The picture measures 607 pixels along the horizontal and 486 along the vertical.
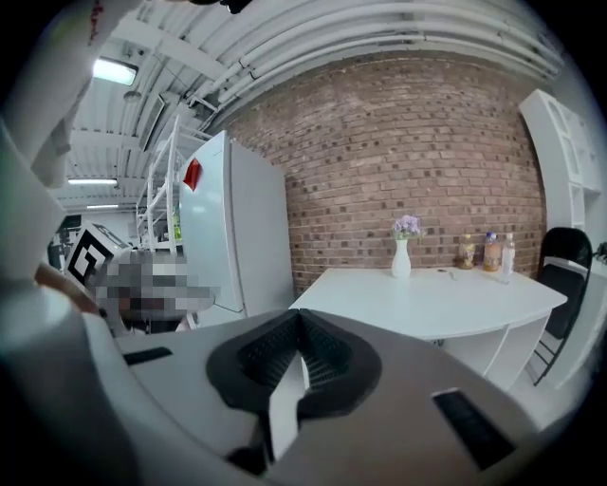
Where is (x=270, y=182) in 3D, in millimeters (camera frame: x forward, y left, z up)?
(875, 196, 368)

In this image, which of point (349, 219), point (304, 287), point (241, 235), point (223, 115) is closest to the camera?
point (241, 235)

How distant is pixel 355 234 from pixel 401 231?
0.322 meters

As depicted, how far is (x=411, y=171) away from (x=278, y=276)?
1.086 m

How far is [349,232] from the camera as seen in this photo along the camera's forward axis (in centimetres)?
93.0

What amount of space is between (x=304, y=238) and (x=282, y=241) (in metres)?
0.188

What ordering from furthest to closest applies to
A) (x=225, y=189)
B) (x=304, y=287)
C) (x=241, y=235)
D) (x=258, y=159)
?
(x=304, y=287)
(x=258, y=159)
(x=241, y=235)
(x=225, y=189)

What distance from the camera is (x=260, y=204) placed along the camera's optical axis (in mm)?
778

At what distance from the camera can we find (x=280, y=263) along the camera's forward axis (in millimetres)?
946

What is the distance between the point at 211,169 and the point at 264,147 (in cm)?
79.2

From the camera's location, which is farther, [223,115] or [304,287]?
[223,115]

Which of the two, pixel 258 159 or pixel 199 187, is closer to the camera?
pixel 199 187

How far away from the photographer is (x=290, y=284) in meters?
1.075

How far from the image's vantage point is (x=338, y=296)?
0.587 metres

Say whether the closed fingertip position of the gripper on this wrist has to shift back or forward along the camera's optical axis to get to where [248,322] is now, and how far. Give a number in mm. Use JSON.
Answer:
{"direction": "back", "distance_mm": 30}

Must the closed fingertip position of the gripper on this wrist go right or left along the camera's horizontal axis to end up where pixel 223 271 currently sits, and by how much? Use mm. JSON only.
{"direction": "left", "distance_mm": 347}

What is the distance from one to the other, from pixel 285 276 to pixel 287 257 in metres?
0.139

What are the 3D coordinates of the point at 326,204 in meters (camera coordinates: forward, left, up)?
(0.979, -0.178, 0.248)

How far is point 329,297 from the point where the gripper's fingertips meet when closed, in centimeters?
53.5

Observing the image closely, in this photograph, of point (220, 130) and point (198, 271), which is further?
point (220, 130)

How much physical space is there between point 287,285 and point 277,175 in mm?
798

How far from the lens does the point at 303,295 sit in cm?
62.3

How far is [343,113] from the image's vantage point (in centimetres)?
83.2

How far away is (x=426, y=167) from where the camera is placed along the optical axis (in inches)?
26.09

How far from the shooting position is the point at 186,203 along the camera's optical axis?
2.307 feet

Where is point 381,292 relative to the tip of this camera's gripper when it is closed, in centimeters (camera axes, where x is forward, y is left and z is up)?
(45.4, -36.0, -17.9)

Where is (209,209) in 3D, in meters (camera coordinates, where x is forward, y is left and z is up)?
(0.596, 0.431, 0.143)
